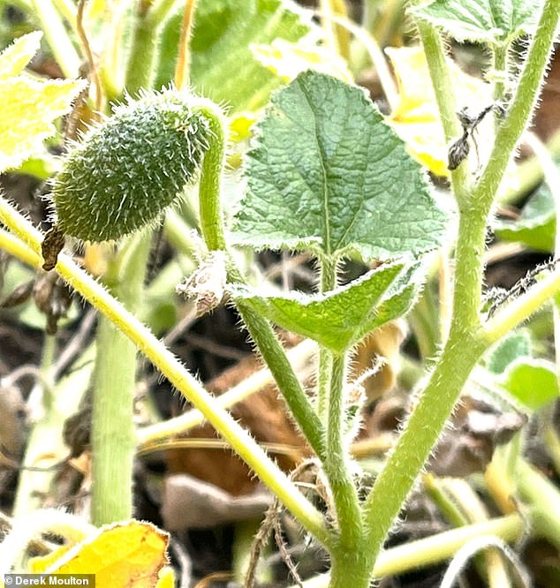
1. Camera-wise, the yellow leaf @ (426, 109) or the curved stem @ (233, 275), which is closer?
The curved stem
2. Compared with the spiky green fruit, is pixel (313, 58) farther from the camera? Answer yes or no.
Yes
3. What's the camera's distance to the thick plant stem @ (435, 388)?
28.4 centimeters
4. Tell me if pixel (116, 409) is farther away than pixel (4, 94). Answer yes or no.
Yes
5. How long would a straight line from the curved stem @ (233, 275) to the green leaf @ (335, 179) be?
3.6 centimeters
6. What is the Euclidean distance between the yellow leaf @ (426, 109) and pixel (313, 58)?
3.8 centimeters
